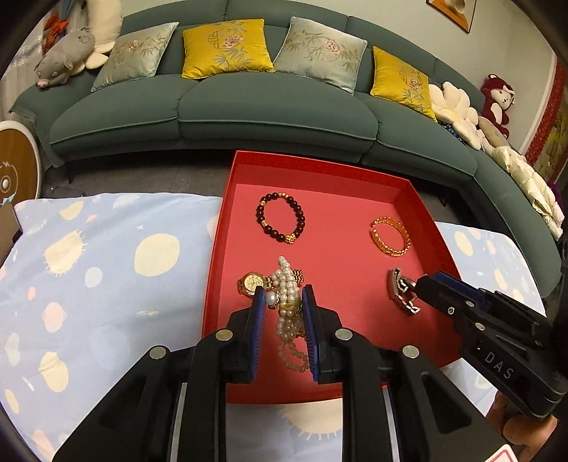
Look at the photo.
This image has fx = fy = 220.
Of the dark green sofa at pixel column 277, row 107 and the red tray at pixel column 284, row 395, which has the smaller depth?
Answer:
Closer: the red tray
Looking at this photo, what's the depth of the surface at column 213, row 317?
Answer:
The depth is 14.8 centimeters.
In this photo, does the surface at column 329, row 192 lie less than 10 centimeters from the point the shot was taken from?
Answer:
no
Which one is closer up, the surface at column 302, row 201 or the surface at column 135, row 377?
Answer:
The nearer one is the surface at column 135, row 377.
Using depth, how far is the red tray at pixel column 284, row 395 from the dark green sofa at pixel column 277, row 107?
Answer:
My estimate is 71.4 centimeters.
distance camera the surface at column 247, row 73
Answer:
The depth is 73.0 centimeters.
